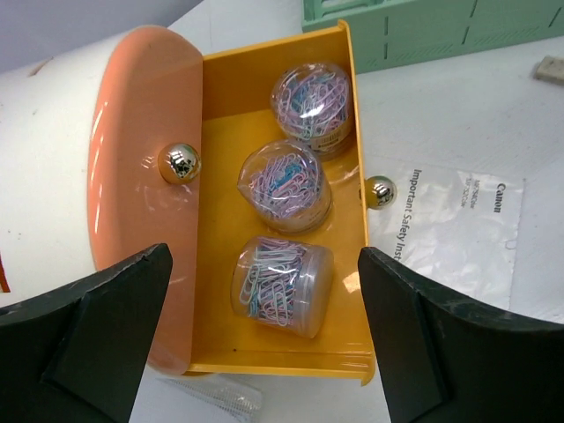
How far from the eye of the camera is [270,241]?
238 millimetres

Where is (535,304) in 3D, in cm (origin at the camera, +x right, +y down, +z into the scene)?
(22.7, 7.8, 29.8)

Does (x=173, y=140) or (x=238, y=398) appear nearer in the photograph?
(x=173, y=140)

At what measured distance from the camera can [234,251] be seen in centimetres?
28.1

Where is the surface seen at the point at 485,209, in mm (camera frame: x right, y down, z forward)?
(201, -5, 328)

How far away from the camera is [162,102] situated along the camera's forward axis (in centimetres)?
20.4

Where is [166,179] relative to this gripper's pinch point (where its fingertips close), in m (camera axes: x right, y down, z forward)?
(-0.054, -0.036, 0.040)

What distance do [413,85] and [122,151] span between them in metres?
0.339

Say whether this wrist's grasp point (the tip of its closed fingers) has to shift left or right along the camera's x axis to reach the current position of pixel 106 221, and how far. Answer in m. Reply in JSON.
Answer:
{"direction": "left", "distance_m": 0.068}

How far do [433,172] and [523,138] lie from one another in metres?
0.092

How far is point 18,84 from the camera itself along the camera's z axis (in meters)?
0.189

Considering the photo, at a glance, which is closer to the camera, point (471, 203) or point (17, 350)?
point (17, 350)

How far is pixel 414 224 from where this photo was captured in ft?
1.119

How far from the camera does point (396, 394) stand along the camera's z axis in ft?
0.341

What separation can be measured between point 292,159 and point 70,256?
5.78 inches

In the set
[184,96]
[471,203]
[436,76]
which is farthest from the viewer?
[436,76]

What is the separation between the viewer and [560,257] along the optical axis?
0.995 ft

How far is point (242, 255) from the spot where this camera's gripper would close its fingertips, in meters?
0.091

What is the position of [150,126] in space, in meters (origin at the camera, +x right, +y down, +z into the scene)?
(-0.069, -0.049, 0.190)

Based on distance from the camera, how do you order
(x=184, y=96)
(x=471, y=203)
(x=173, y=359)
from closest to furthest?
(x=173, y=359), (x=184, y=96), (x=471, y=203)

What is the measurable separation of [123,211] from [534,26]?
1.396ft

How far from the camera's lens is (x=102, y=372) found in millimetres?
94

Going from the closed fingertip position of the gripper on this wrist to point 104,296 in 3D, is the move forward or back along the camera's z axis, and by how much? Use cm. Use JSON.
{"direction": "back", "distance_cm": 5.5}

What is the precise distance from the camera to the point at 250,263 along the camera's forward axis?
0.231 metres

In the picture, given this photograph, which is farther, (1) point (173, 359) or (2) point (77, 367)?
(1) point (173, 359)

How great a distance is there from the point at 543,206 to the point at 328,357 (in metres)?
0.257

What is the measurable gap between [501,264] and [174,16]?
1.799 ft
